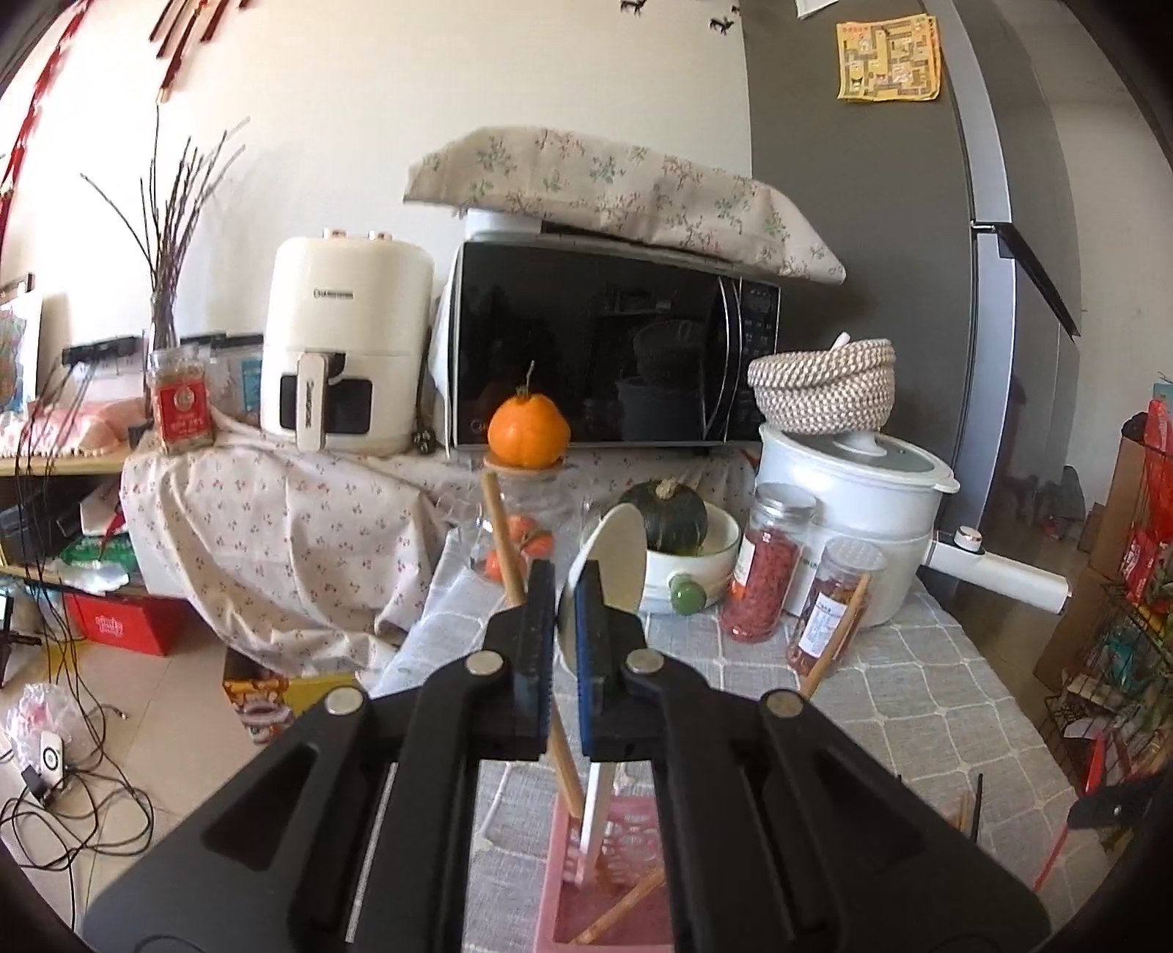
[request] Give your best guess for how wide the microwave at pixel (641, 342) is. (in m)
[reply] Approx. 0.256 m.
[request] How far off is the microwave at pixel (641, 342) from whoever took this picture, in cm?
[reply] Approx. 54.0 cm.
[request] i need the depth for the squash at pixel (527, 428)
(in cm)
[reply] Approx. 41.7 cm.
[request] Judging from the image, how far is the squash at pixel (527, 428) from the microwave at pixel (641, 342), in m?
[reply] Approx. 0.213 m.
